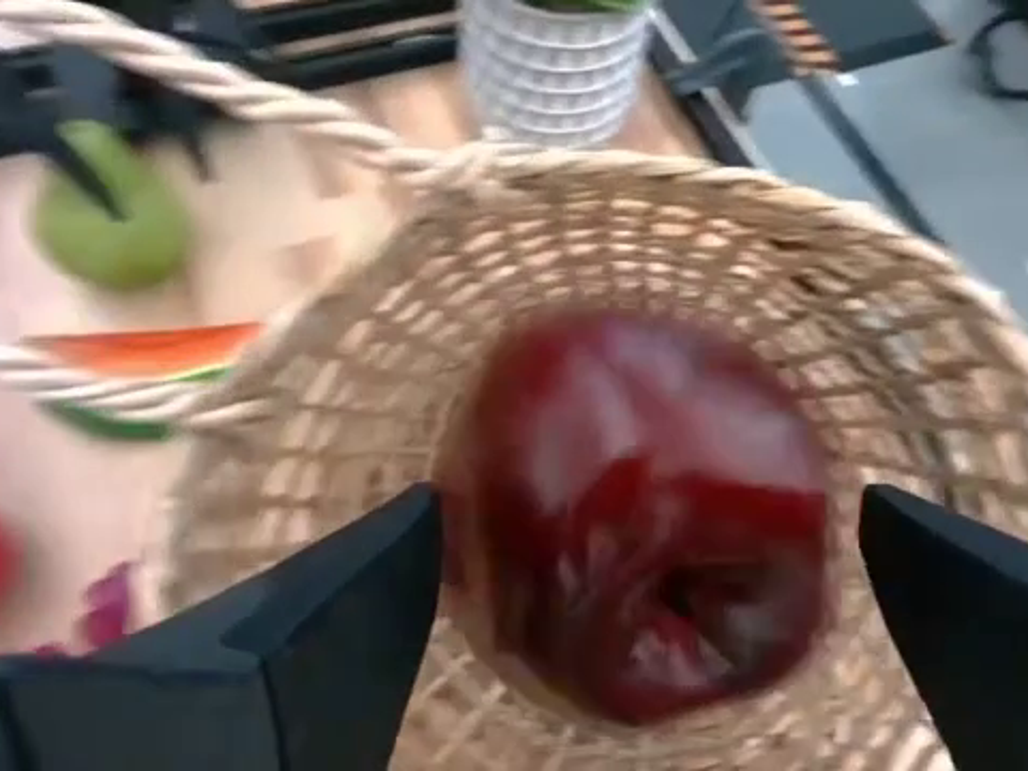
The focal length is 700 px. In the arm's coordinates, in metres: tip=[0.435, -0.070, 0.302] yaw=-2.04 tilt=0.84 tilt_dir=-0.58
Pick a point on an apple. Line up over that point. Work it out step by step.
Apple: at (123, 255)
Spot straight below the gripper: (548, 679)
Offset right in the picture ≈ -0.264 m
Offset up in the picture ≈ 0.224 m
Picture right, in the arm's axes = (cos(yaw), sin(yaw)) = (cos(-2.04), sin(-2.04)) = (-0.452, -0.892)
Picture up, in the arm's axes = (-sin(yaw), cos(yaw)) = (0.892, -0.452)
Move = offset right · picture right + offset up · picture up = -0.264 · (-0.452, -0.892) + 0.224 · (0.892, -0.452) = (0.319, 0.134) m
Target = tip + move = (0.435, -0.070) + (0.319, 0.134) = (0.754, 0.064) m
Length of the move = √(0.319² + 0.134²) = 0.346 m
Lined up already (within 0.02 m)? 0.346 ≥ 0.02, so no
